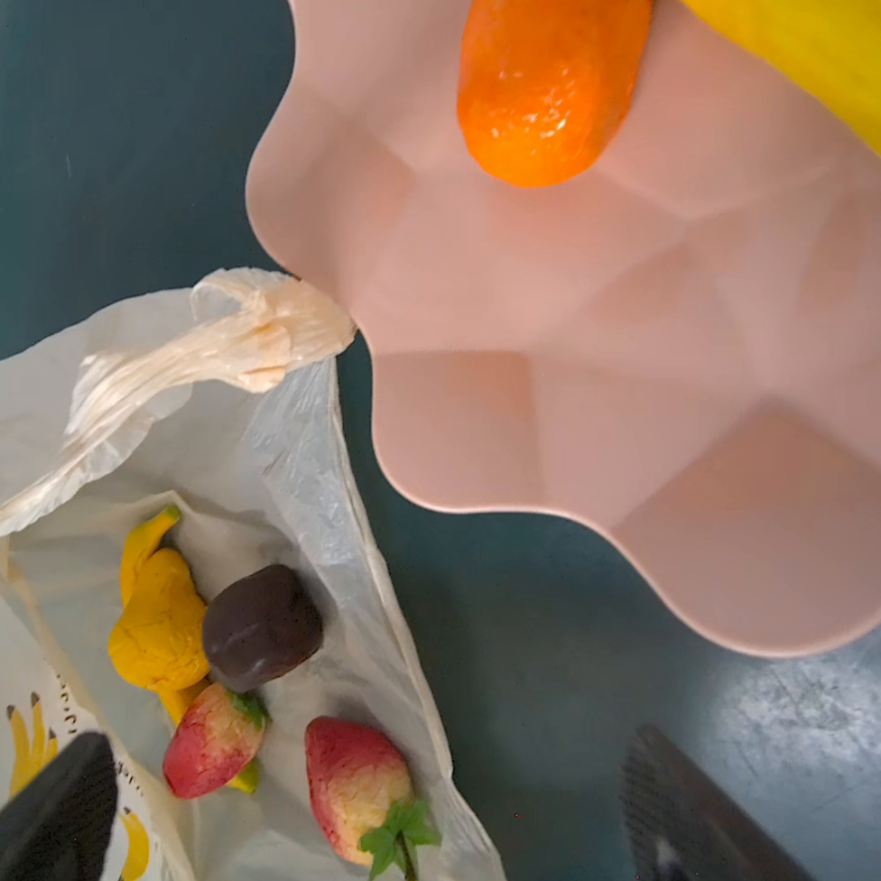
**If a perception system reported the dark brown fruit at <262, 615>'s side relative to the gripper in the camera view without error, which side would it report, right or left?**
left

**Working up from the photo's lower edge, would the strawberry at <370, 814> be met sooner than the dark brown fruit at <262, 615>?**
yes

